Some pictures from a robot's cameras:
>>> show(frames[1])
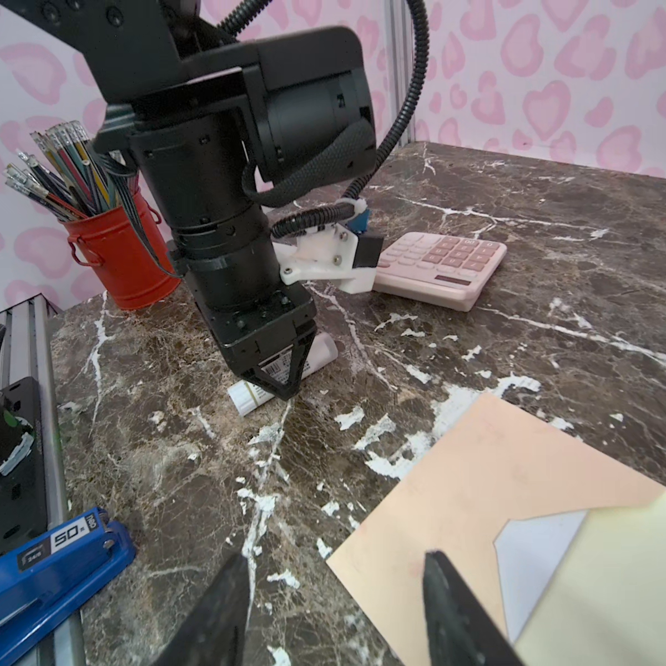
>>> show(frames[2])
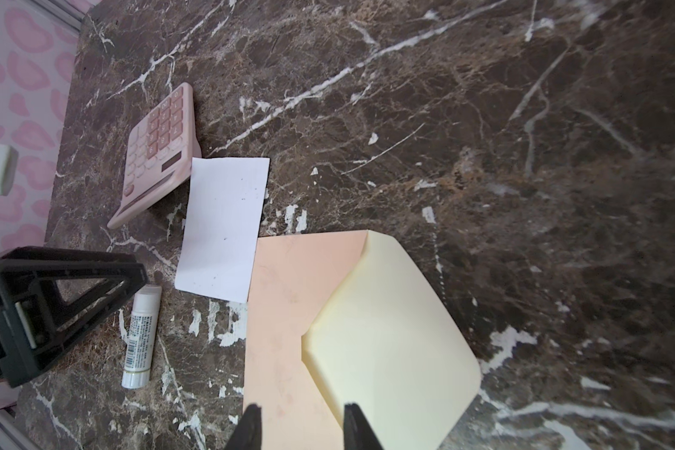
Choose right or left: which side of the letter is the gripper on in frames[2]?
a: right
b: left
a
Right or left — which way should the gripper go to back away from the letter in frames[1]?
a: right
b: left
b
